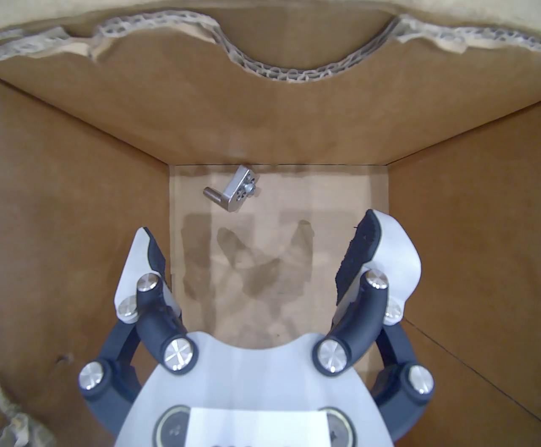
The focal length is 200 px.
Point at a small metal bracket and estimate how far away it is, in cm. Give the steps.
Location: (241, 186)
Edges: (216, 203), (251, 170)
Span in the image = sqrt((251 - 216)^2 + (203 - 170)^2) = 48 px
Actual span ≈ 4.4 cm
Distance from the camera = focal length * actual span / span in the image = 200 * 4.4 / 48 = 18.3 cm
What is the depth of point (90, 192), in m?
0.11
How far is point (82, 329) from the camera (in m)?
0.10
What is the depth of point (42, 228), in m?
0.08
